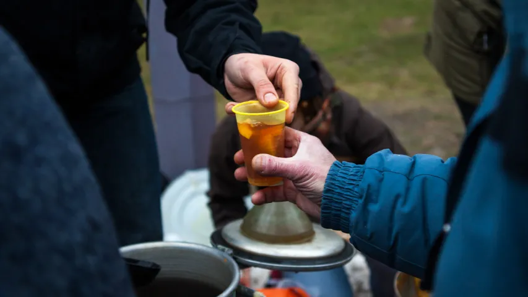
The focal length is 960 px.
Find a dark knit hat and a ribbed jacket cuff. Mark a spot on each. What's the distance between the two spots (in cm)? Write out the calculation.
Dark knit hat: pixel (296, 55), depth: about 201.9 cm
Ribbed jacket cuff: pixel (340, 195), depth: about 131.9 cm
Difference in the image plane: about 26.3 cm
Depth difference = 201.9 - 131.9 = 70.0 cm
Distance = sqrt(difference in the image plane^2 + depth difference^2) = sqrt(26.3^2 + 70.0^2) = 74.8 cm
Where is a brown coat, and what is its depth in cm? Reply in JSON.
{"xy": [341, 144], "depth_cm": 214.8}
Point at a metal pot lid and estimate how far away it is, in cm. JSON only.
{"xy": [285, 254], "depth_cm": 137.7}
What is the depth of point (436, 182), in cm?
128.1
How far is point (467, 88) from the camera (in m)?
2.291
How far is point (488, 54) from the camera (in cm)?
226.7
